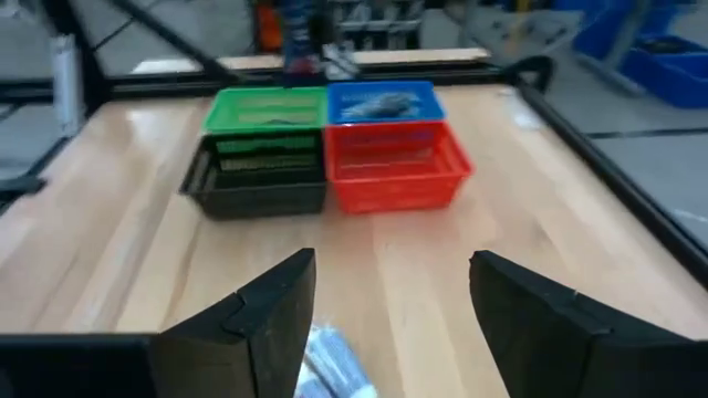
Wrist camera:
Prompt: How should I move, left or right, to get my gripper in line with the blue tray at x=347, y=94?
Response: left

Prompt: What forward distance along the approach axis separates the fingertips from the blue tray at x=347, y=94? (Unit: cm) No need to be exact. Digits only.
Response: 43

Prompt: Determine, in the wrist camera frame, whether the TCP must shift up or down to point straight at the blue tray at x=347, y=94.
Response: up

